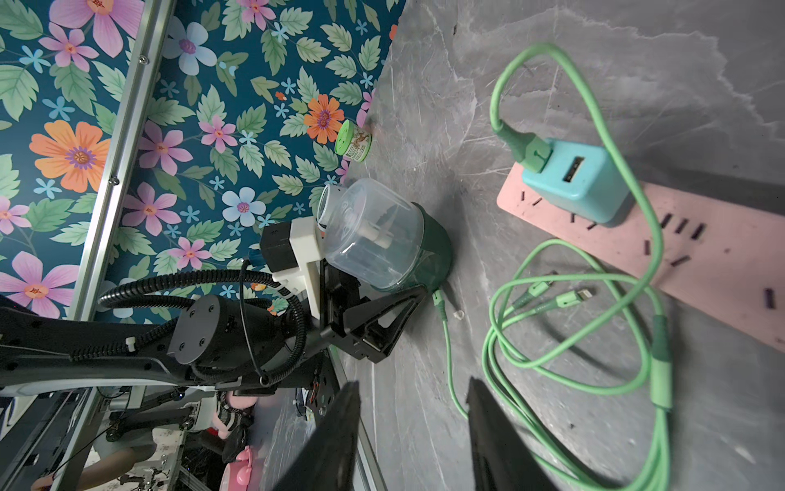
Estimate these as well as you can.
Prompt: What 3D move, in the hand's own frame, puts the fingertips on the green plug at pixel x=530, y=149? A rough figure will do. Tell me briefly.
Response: Shift 0.06 meters right, 0.06 meters up and 0.08 meters forward.

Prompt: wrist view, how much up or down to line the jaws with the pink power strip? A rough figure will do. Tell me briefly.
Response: Just 0.03 meters up.

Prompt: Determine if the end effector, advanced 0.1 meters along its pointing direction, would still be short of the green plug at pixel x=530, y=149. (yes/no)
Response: no

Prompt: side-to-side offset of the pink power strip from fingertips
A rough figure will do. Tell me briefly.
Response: Best guess: 0.13 meters right.

